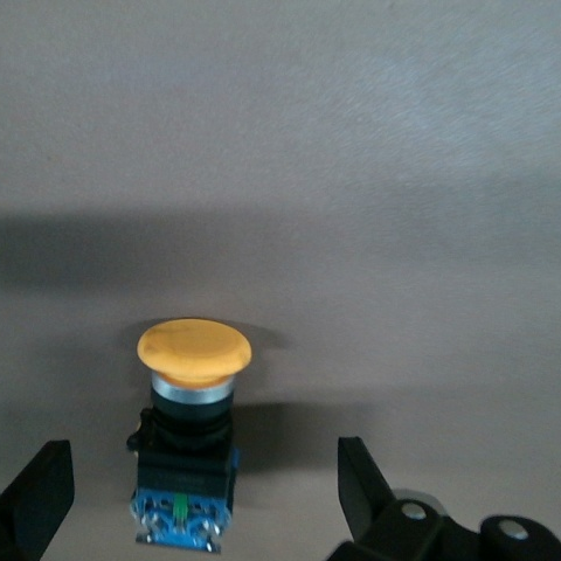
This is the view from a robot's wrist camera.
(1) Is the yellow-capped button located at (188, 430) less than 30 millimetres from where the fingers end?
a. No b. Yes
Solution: b
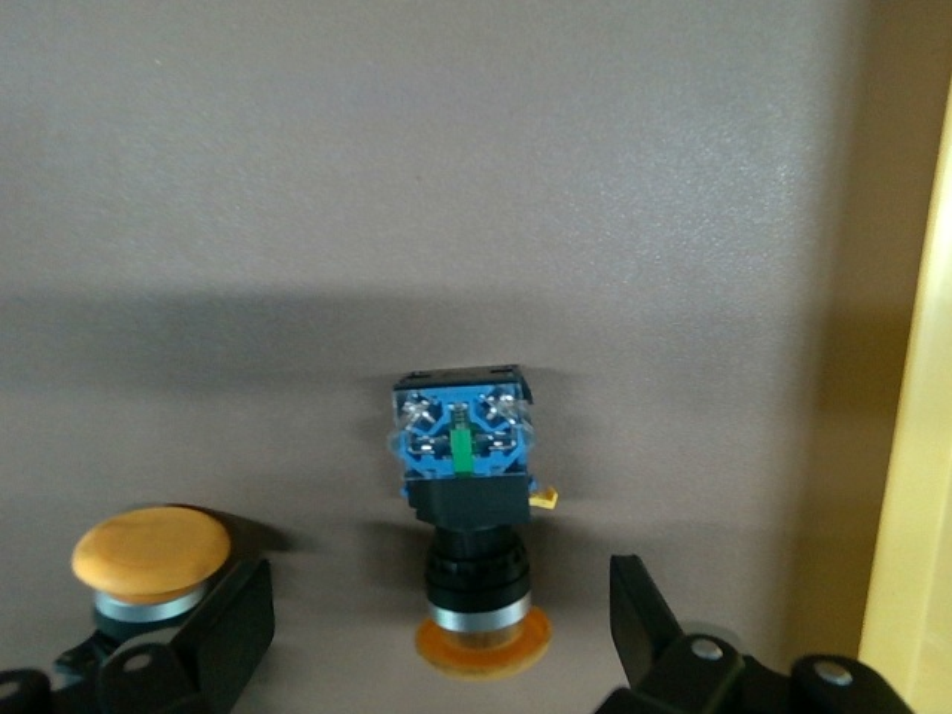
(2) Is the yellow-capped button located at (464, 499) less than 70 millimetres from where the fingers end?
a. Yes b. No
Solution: a
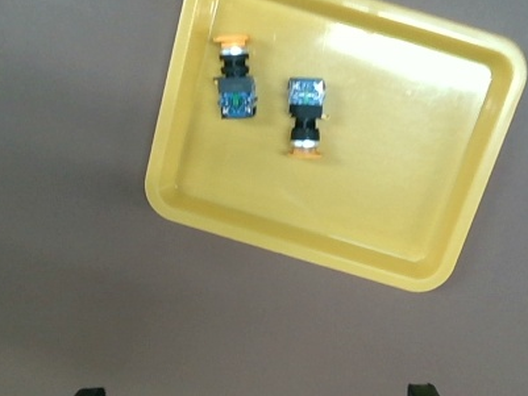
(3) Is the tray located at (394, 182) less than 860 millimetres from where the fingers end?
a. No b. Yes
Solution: b
